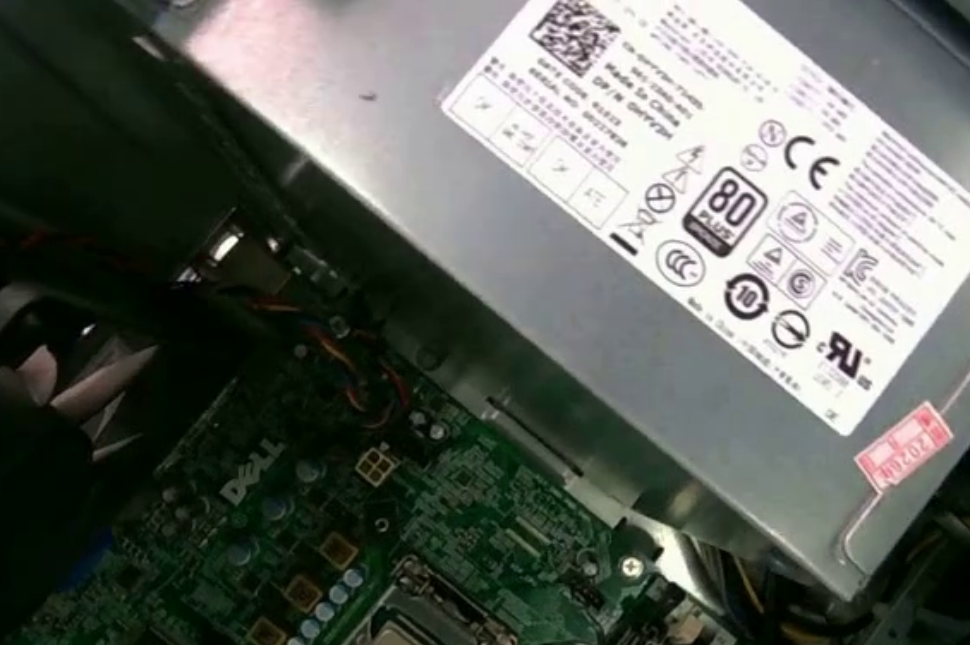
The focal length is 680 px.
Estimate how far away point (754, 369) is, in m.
0.101
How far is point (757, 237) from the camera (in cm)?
10.1
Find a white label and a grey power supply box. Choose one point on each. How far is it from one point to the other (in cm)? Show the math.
White label: pixel (668, 119), depth ~ 10.1 cm
Grey power supply box: pixel (728, 242), depth ~ 10.1 cm
Offset across the image ~ 2.1 cm
Depth offset = 10.1 - 10.1 = 0.0 cm
Total distance = sqrt(offset across the image**2 + depth offset**2) = sqrt(2.1**2 + 0.0**2) = 2.1 cm
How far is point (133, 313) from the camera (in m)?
0.125
